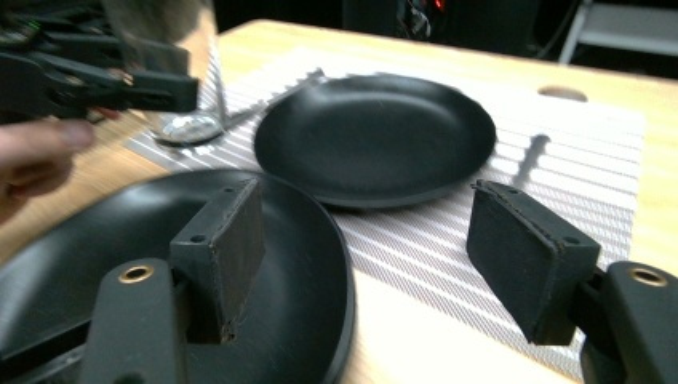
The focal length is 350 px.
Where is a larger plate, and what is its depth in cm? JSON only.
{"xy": [374, 140], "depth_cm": 32.7}
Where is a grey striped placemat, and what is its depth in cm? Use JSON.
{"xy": [405, 242], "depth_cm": 24.5}
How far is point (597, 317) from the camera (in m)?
0.07
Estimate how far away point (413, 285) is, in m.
0.22
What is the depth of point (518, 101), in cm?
37.8
